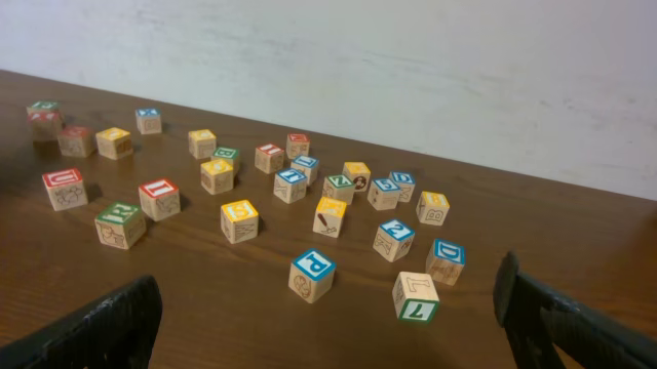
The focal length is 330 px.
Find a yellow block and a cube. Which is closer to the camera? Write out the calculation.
Yellow block: pixel (238, 210), depth ≈ 34.4 cm
Cube: pixel (416, 300), depth ≈ 28.4 cm
Comparison: 28.4 < 34.4
Closer: cube
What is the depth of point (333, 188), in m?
0.42
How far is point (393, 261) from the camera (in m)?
0.36
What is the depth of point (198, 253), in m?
0.33
